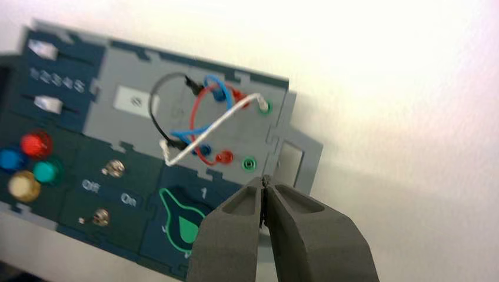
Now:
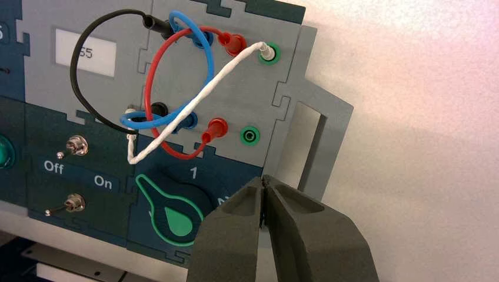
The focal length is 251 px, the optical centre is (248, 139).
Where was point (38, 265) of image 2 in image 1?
out of view
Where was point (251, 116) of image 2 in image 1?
[251, 149]
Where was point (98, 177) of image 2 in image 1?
[125, 196]
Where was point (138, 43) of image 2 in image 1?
[175, 97]
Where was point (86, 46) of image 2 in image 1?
[138, 97]
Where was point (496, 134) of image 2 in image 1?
[441, 180]
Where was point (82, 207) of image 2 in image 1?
[105, 222]
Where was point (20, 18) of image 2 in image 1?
[96, 77]
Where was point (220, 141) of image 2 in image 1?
[227, 167]
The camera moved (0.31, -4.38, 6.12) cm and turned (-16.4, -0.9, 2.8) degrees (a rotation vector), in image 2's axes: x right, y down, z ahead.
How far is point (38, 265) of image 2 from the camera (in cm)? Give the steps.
Same point in image 1: out of view, so can't triangulate
Depth by eye ≈ 46.1 cm
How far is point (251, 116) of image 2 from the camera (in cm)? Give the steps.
Same point in image 1: (251, 149)
Lens distortion: small
With the camera's turn undone = (251, 149) rotated by (16.4, 0.9, -2.8) degrees = (254, 76)
Shift in y = 76 - 116 = -40 px
Pixels from centre = 76 - 139 = -63 px
Depth = (focal length * move down - pixels from centre * move ahead) / shift = (251 * (-4.38) - (-63) * 6.12) / (-40) = (-1099.38 - (-385.56)) / (-40) = -713.82 / (-40) = 17.8 cm
